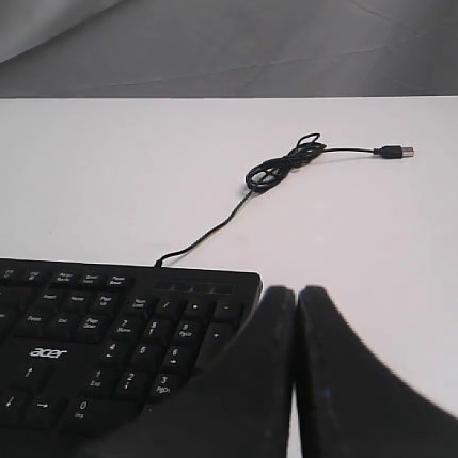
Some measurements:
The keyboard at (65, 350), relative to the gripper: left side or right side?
Left, that's it.
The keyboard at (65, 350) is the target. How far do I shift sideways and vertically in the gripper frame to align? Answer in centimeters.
You'd move 13 cm to the left and 11 cm down.
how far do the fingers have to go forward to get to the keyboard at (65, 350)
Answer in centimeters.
About 15 cm, forward only.
